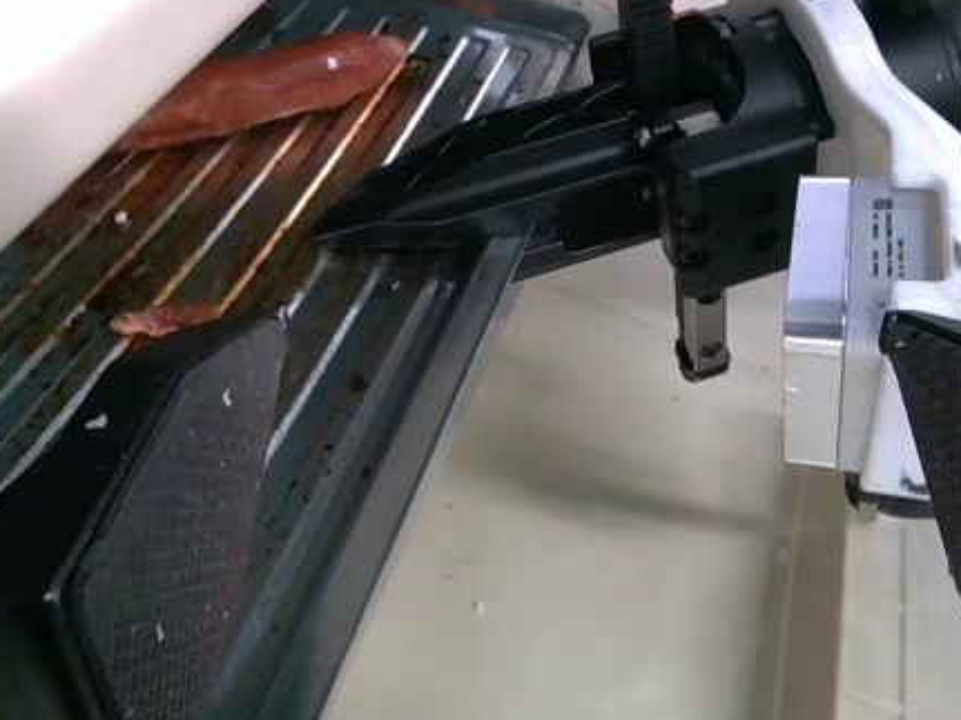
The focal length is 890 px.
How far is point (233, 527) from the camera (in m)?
0.082
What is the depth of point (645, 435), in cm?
26.6
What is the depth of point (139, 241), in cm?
19.8
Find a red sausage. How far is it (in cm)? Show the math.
Pixel: (226, 96)
Edge pixels: (251, 56), (266, 121)
Apparent span = √((266 − 251)² + (121 − 56)²) = 67 px
Actual span ≈ 1.7 cm
Distance from the camera = focal length × actual span / apparent span = 890 × 1.7 / 67 = 22.6 cm
